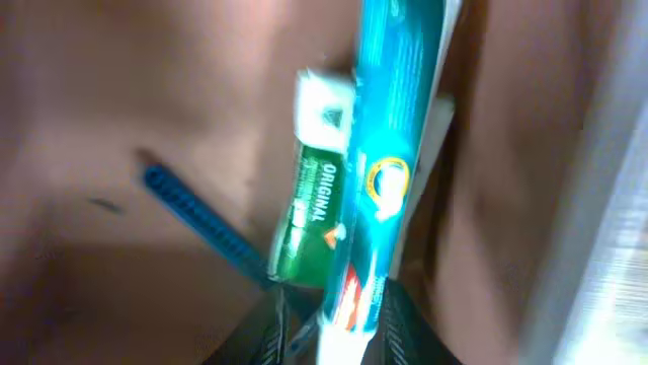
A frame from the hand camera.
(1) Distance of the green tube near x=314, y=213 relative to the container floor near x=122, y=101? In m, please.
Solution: Just about 0.100 m.
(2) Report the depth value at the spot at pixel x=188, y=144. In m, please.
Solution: Approximately 0.151 m.
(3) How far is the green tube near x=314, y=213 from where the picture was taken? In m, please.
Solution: The green tube near x=314, y=213 sits about 0.130 m away.
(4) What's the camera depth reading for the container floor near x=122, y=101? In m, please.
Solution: Looks like 0.145 m.
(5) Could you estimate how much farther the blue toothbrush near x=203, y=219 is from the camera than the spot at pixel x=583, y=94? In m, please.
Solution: By about 0.086 m.
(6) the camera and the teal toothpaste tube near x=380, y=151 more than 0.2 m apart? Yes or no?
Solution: No.
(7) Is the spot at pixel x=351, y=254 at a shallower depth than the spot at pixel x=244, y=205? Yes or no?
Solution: Yes.
